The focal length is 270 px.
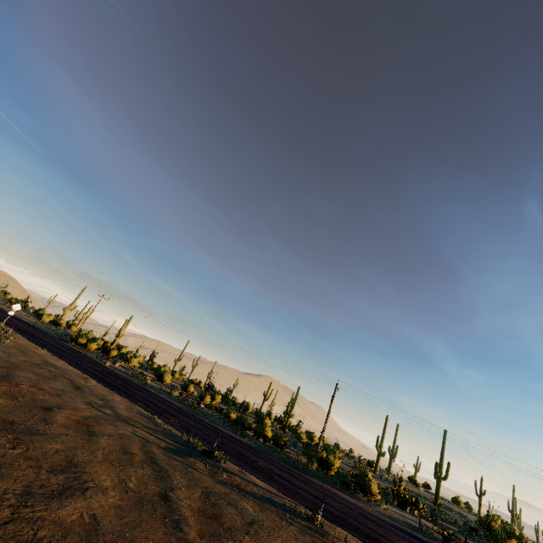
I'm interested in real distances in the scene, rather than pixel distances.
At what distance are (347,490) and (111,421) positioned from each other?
19.7 m

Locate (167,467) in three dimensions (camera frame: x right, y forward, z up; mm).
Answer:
(-4402, 11500, -8284)

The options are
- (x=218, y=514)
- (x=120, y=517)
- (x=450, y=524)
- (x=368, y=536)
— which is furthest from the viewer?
(x=450, y=524)

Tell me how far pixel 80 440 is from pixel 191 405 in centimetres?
2108

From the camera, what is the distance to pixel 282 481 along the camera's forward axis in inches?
647

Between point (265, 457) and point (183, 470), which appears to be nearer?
point (183, 470)

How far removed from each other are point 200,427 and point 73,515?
16.5m

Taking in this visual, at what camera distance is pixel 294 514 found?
12.3m

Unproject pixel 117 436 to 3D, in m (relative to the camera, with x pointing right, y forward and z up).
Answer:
(-7.01, 12.37, -7.52)

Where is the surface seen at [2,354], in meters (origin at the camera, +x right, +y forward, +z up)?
(-17.37, 17.56, -5.35)

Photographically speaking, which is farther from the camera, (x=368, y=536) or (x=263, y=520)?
(x=368, y=536)

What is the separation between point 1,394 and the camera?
11.4 metres

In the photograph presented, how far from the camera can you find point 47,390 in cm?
1438

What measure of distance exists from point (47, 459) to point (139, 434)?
6.20 meters

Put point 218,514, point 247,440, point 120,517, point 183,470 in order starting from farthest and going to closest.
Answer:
1. point 247,440
2. point 183,470
3. point 218,514
4. point 120,517

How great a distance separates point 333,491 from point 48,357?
25.0 metres

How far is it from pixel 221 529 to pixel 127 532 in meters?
3.27

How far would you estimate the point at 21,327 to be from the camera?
32062 millimetres

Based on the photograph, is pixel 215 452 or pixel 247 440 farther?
pixel 247 440

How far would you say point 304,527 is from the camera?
37.3 ft

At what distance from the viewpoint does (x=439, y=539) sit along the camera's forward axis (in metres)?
19.9

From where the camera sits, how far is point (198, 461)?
45.1 ft

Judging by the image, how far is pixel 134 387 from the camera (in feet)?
86.3
